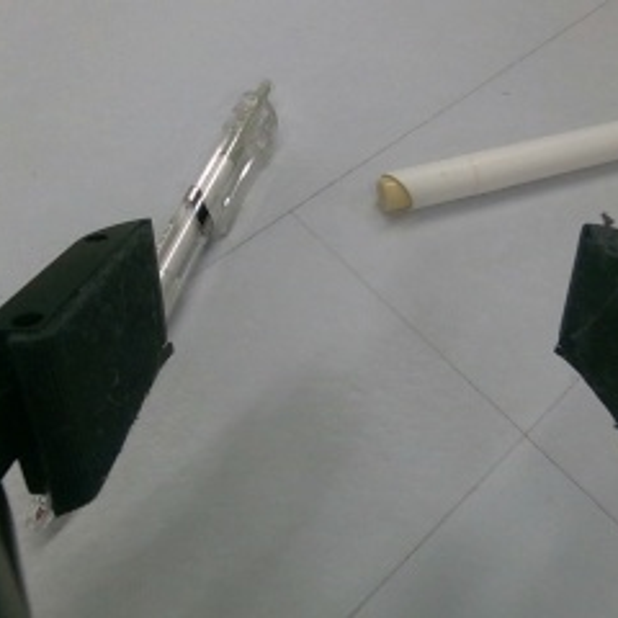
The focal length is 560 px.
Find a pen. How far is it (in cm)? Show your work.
Location: (207, 212)
Edge pixels: (193, 185), (238, 210)
Size in the image = sqrt((238 - 193)^2 + (210 - 185)^2) = 51 px
Physical size ≈ 1.5 cm
Distance from the camera = focal length * physical size / size in the image = 560 * 1.5 / 51 = 16.5 cm
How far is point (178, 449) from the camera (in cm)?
13.5
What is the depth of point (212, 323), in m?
0.152
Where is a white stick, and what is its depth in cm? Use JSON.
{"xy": [454, 178], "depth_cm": 16.7}
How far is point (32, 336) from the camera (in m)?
0.070
